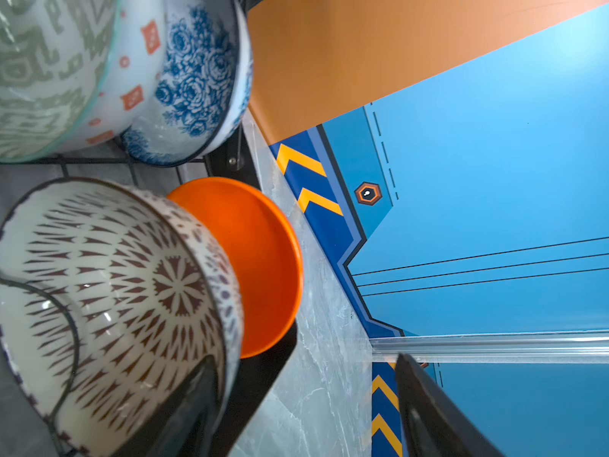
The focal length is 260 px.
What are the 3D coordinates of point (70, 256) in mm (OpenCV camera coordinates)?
(-117, 13, 130)

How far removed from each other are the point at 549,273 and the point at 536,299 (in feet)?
0.236

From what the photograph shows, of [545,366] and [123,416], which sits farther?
[545,366]

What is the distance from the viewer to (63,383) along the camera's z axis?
0.127 metres

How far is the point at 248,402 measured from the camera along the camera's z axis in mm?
174

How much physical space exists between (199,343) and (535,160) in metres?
0.463

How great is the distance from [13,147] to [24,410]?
0.116 metres

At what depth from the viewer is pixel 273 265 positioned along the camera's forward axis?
0.172 m

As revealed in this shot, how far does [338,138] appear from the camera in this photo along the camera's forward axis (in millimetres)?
392

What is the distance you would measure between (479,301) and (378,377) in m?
0.314

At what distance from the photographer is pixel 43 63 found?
0.133m

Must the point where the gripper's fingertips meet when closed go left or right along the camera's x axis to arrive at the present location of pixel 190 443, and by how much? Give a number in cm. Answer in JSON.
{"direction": "left", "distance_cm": 3.4}

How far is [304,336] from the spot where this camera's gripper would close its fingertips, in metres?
0.297

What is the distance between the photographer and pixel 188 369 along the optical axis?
13.7 centimetres

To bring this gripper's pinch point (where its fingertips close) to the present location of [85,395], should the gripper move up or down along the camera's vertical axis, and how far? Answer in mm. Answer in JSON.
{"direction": "down", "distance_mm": 28}

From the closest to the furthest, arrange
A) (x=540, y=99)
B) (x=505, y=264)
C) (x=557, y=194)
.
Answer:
(x=540, y=99), (x=557, y=194), (x=505, y=264)

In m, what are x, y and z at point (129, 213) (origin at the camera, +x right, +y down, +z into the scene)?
(-0.085, -0.007, 0.126)

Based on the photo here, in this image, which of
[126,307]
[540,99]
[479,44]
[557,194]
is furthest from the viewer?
[557,194]

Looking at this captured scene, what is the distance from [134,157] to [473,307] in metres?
0.660

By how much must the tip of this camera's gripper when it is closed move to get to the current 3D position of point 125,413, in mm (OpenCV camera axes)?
(-86, 35, 31)

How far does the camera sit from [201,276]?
3.38 inches

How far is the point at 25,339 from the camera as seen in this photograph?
0.406 ft

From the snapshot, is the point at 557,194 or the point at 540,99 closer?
the point at 540,99

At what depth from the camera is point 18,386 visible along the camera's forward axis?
0.126 m

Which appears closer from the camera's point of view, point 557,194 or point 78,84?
point 78,84

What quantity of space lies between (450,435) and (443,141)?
0.383 metres

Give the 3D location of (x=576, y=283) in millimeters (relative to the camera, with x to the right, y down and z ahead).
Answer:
(503, 94, 470)
